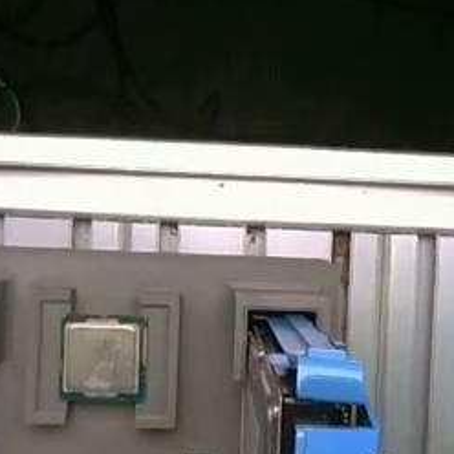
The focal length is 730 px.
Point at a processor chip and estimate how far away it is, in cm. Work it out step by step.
Location: (99, 345)
Edge pixels: (101, 399), (104, 316)
Apparent size = sqrt((104 - 101)^2 + (399 - 316)^2) = 83 px
Actual size ≈ 3.6 cm
Depth = focal length * actual size / apparent size = 730 * 3.6 / 83 = 31.7 cm
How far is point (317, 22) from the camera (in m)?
1.180
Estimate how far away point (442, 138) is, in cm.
118.3
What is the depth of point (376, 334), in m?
0.337
